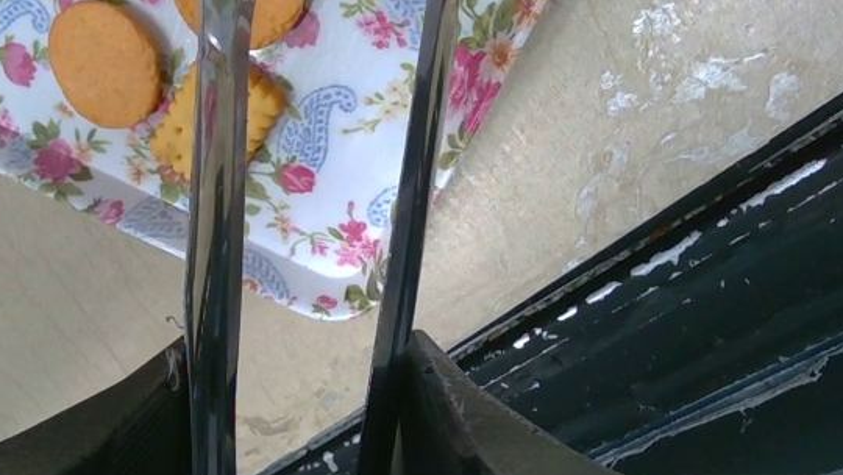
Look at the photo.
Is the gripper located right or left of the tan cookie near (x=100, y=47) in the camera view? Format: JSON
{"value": "right"}
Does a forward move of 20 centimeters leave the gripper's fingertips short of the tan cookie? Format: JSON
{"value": false}
